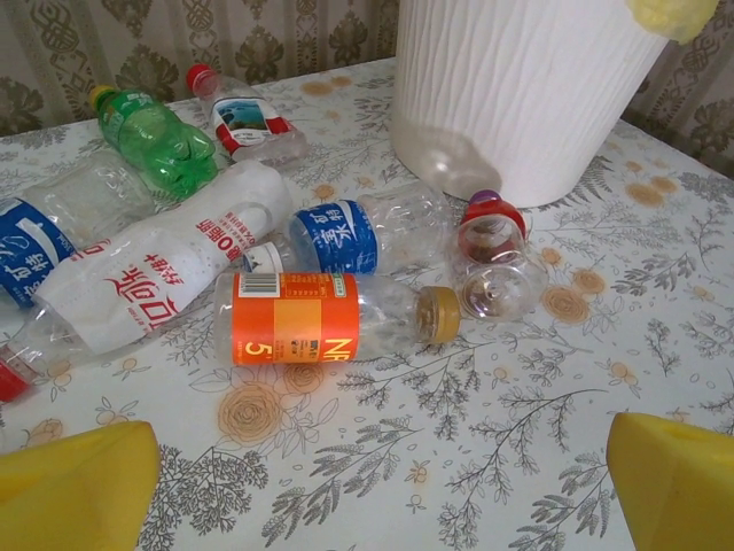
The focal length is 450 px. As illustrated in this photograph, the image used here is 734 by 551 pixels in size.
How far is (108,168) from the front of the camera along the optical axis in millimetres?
327

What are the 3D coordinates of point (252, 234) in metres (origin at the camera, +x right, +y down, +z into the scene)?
(-0.090, -0.032, 0.342)

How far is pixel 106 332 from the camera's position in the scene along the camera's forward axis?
0.28 metres

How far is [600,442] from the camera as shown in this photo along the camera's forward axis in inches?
11.46

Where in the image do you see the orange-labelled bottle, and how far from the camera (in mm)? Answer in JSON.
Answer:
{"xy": [293, 318], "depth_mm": 263}

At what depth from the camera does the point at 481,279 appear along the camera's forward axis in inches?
14.21

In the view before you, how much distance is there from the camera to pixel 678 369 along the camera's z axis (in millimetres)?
337

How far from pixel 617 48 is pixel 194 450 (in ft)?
1.30

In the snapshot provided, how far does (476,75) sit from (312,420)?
28.9 cm

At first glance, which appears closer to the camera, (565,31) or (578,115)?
(565,31)

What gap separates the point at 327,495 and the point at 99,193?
26.0 cm

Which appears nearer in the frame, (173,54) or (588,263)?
(588,263)

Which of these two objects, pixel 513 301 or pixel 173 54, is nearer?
pixel 513 301

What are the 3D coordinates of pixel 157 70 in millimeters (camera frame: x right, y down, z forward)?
(-243, -234, 504)

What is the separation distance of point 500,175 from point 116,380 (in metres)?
0.35

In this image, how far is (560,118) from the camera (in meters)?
0.37

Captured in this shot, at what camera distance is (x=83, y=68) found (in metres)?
0.46

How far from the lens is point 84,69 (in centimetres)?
46.0
